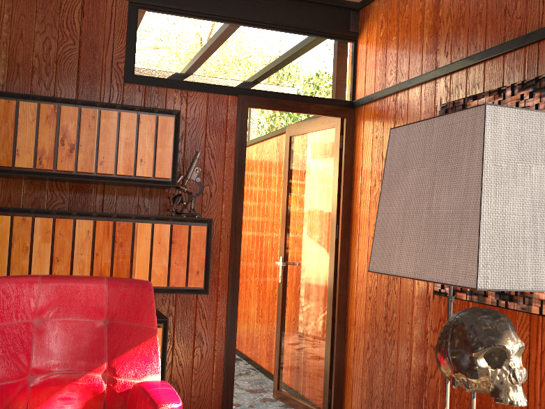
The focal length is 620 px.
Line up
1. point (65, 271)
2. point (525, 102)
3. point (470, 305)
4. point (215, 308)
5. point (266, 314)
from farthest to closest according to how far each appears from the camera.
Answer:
point (266, 314), point (215, 308), point (65, 271), point (470, 305), point (525, 102)

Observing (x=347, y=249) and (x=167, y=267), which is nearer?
(x=167, y=267)

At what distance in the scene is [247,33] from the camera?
3595 mm

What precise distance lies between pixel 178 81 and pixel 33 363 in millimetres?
1858

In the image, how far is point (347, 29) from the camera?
379 centimetres

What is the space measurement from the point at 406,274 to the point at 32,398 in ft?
5.11

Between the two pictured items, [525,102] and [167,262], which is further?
[167,262]

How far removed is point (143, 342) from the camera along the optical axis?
2.13 meters

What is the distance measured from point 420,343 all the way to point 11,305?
1883mm

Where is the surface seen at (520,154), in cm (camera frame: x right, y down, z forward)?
(37, -8, 95)

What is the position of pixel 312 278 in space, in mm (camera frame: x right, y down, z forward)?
(256, 476, 4007)

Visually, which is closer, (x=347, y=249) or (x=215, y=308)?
(x=215, y=308)

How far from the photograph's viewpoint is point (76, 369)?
217cm

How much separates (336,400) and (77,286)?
2.04 meters

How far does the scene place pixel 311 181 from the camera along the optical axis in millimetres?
4087

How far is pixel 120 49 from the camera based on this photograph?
3319 millimetres

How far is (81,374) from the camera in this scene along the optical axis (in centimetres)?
217

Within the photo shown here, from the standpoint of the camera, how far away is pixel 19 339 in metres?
2.06

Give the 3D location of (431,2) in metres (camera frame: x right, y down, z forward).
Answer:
(0.78, -1.00, 3.10)

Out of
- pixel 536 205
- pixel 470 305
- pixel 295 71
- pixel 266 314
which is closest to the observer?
pixel 536 205

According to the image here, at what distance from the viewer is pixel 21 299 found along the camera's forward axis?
6.87ft

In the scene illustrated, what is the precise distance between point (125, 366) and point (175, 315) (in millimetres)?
1278

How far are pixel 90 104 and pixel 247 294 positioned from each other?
297 centimetres
